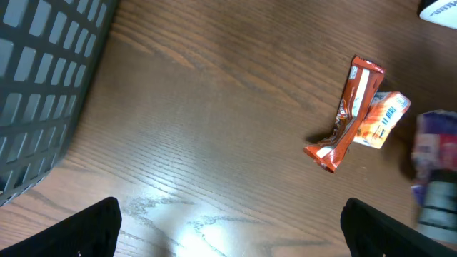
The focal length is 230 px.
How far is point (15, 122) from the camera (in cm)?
18.2
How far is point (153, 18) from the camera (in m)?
0.314
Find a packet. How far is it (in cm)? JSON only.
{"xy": [389, 106], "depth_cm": 29.6}
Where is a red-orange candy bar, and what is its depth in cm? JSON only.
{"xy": [325, 152], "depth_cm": 31.3}
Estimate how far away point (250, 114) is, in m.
0.335
